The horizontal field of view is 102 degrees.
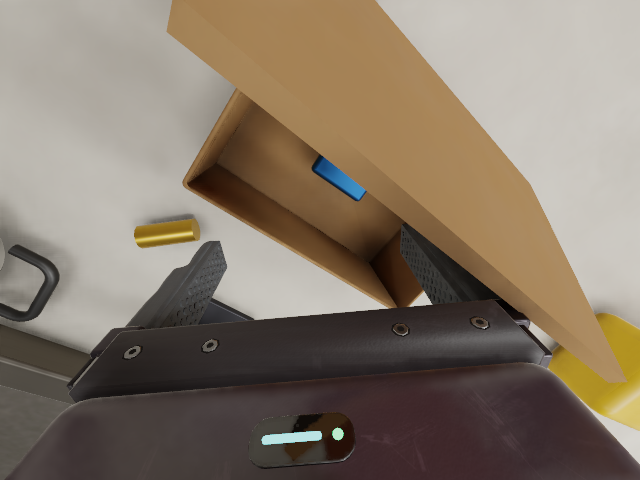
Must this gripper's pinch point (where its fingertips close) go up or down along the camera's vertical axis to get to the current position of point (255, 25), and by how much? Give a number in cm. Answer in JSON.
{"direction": "up", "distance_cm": 4.4}

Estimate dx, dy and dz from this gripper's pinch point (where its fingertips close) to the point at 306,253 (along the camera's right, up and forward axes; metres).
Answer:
(-0.005, -0.006, 0.032)

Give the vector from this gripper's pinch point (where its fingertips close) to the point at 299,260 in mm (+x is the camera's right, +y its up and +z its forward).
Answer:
(-18, -19, 131)

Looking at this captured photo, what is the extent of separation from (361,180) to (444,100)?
0.10 m

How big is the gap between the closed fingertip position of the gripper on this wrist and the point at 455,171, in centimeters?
9.5

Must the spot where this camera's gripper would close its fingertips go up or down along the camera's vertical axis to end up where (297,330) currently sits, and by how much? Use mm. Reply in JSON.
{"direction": "down", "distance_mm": 21}

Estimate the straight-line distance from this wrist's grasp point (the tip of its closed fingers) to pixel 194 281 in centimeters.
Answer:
6.9

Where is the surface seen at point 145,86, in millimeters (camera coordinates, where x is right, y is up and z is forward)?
(-139, 122, 208)

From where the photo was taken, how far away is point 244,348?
0.222 ft

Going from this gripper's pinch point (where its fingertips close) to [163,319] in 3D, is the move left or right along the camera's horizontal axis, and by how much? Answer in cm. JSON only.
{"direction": "left", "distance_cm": 5.5}

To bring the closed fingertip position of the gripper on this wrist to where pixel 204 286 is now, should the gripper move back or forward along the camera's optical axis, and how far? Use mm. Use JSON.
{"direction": "back", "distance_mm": 31}

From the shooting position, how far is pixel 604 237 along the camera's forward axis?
352 millimetres

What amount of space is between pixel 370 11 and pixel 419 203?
107 millimetres

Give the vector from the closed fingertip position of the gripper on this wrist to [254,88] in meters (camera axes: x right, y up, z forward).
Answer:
(-0.007, 0.031, -0.116)

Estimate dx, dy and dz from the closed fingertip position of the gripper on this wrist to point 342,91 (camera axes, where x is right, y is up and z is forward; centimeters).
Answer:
(1.0, 3.8, -10.3)

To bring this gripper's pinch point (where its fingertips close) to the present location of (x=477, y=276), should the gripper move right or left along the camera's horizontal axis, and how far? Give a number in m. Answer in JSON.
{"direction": "right", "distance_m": 0.051}

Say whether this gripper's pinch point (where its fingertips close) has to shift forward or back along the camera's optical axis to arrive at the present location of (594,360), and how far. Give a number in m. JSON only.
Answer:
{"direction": "back", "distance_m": 0.063}

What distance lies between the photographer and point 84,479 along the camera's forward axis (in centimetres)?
4.4

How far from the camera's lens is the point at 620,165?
0.31 meters

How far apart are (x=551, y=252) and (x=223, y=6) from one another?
0.534ft
